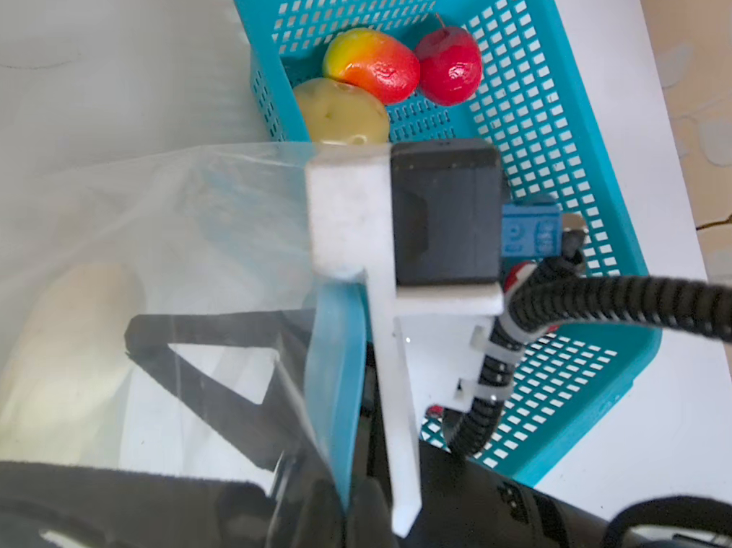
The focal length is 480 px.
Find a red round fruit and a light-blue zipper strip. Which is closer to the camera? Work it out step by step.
Red round fruit: pixel (450, 63), depth ≈ 39.5 cm
Light-blue zipper strip: pixel (336, 379), depth ≈ 10.1 cm
Compare the depths: 10.1 < 39.5
Closer to the camera: light-blue zipper strip
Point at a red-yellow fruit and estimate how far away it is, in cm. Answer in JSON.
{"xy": [374, 63], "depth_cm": 36.9}
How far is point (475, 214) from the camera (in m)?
0.106
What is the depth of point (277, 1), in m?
0.311
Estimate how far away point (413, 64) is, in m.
0.386
